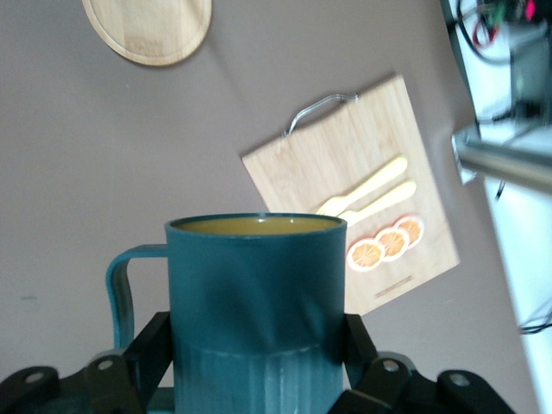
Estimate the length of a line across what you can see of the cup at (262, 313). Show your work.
Real size ≈ 10.3 cm
Edge pixels: (113, 313), (343, 313)
Apparent size = 343 − 113 = 230 px
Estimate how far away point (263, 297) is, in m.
0.110
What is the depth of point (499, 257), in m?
0.599
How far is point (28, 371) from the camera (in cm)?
10.3
